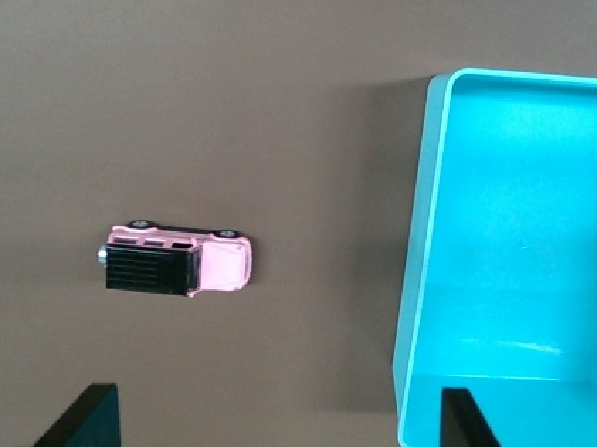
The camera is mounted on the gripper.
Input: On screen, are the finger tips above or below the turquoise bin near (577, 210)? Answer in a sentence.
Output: In the image, the finger tips are below the turquoise bin near (577, 210).
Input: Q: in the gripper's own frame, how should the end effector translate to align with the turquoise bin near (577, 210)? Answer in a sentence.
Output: Depth aside, aligning with the turquoise bin needs a move of 25.8cm right and 0.8cm up.
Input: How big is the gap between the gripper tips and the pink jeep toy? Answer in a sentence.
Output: Distance from the claw tips to the pink jeep toy is estimated at 32.1cm.
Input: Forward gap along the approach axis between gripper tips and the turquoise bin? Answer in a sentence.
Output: The fingertips would draw even with the turquoise bin after a forward move of 35.6cm.
